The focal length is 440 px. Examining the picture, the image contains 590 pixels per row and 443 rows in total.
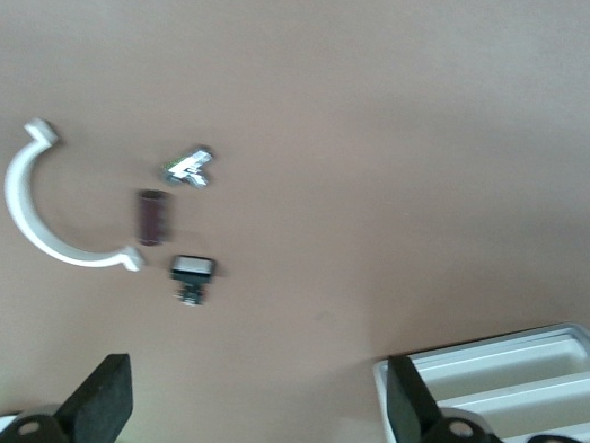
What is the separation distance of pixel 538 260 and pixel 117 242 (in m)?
0.534

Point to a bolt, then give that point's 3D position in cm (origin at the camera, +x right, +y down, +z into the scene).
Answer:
[190,167], at (-11.6, -6.0, 48.1)

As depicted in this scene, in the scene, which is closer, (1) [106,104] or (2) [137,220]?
(1) [106,104]

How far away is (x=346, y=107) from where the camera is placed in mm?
480

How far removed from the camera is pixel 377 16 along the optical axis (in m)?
0.445

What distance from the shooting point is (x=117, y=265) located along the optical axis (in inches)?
21.53

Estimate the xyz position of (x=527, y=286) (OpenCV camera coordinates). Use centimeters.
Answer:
(30.7, 8.7, 58.2)

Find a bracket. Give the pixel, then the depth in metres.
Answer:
(21, 198), 0.495 metres

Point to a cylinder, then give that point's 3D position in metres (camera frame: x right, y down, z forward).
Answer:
[152, 218], at (-0.164, -0.004, 0.499)

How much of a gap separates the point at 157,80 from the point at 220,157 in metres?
0.106

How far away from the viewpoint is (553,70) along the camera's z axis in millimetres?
473

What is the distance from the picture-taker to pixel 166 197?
1.683 feet

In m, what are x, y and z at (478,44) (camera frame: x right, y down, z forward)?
(0.194, -0.187, 0.460)

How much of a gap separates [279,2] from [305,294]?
1.137 ft

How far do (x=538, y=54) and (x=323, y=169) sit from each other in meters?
0.260

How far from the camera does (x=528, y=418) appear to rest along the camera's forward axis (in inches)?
21.56

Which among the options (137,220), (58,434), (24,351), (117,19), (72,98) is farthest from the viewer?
(24,351)

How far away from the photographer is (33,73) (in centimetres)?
45.4

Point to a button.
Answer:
(192, 275)

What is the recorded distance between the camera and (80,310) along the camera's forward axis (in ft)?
1.873

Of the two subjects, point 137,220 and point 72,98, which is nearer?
point 72,98
